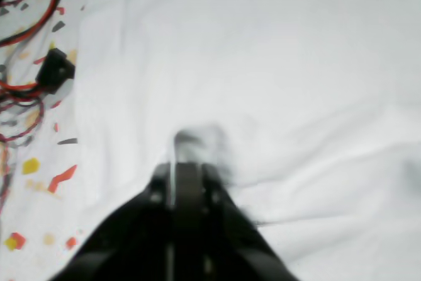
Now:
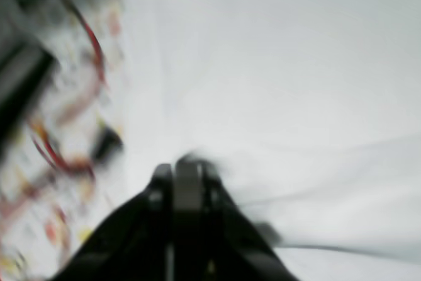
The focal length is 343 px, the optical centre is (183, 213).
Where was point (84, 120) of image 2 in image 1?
[32, 43]
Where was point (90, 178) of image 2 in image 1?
[38, 106]
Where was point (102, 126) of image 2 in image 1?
[53, 51]
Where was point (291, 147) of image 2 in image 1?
[247, 71]
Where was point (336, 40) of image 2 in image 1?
out of view
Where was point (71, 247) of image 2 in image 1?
[12, 176]
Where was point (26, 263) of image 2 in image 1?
out of view
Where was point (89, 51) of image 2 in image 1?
out of view
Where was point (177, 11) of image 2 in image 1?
out of view
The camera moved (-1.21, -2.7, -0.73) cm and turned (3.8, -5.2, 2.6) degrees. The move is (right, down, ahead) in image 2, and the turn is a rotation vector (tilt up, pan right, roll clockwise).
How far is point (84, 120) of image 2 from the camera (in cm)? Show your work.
Same point in image 1: (32, 43)
Lens distortion: small
With the camera's turn undone = (32, 43) rotated by (-3.8, 5.2, -2.6) degrees = (65, 82)
Parallax in y = 82 - 120 = -38 px
Pixels from centre = 82 - 213 = -131 px
Depth = (focal length × move down - pixels from centre × move ahead) / parallax = (343 × (-2.7) - (-131) × (-0.73)) / (-38) = (-926.1 - 95.63) / (-38) = -1021.73 / (-38) = 26.9 cm
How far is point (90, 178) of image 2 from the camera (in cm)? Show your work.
Same point in image 1: (38, 106)
Lens distortion: small
With the camera's turn undone = (38, 106) rotated by (-3.8, 5.2, -2.6) degrees = (72, 139)
Parallax in y = 139 - 178 = -39 px
Pixels from centre = 139 - 213 = -74 px
Depth = (focal length × move down - pixels from centre × move ahead) / parallax = (343 × (-2.7) - (-74) × (-0.73)) / (-39) = (-926.1 - 54.02) / (-39) = -980.12 / (-39) = 25.1 cm
